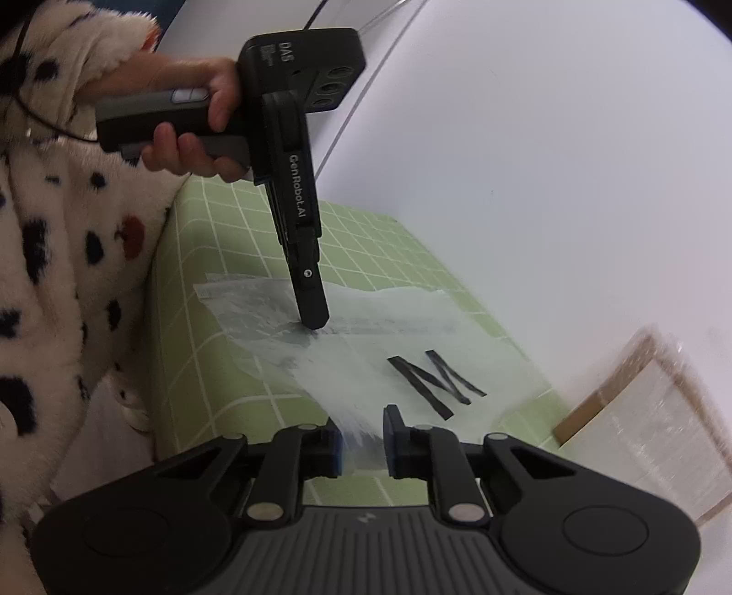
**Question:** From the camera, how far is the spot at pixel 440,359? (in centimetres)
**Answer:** Around 31.3 cm.

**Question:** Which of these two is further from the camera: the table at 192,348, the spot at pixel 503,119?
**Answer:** The spot at pixel 503,119 is the more distant one.

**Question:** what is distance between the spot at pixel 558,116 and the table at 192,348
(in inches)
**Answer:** My estimate is 22.3 in.

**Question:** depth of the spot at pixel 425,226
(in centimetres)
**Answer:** Close to 58.0 cm.

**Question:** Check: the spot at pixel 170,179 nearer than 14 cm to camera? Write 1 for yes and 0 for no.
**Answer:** 0

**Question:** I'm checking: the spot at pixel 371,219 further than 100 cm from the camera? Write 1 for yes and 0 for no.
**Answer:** 0

